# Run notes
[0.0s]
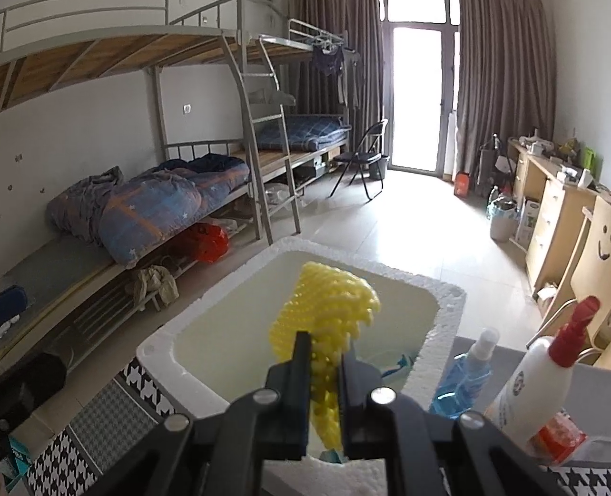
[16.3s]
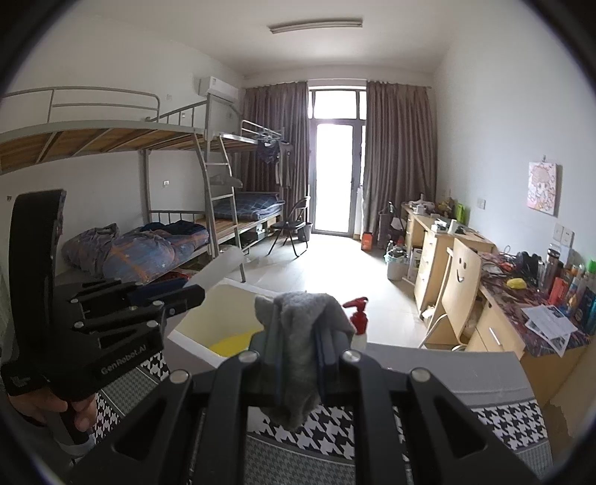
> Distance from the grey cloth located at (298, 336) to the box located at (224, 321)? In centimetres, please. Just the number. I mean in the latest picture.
34
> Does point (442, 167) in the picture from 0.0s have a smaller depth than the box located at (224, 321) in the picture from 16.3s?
No
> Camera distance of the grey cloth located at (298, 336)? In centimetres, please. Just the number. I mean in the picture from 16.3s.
10
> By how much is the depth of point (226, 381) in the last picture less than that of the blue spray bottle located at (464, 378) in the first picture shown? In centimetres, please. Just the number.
15
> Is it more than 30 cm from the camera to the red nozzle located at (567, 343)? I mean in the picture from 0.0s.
No
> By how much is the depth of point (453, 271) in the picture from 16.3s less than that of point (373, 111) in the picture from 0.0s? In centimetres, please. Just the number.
210
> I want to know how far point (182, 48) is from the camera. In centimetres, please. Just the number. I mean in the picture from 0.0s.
145
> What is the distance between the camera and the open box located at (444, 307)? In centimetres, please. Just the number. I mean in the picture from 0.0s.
18
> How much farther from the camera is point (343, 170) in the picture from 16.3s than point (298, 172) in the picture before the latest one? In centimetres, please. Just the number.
66
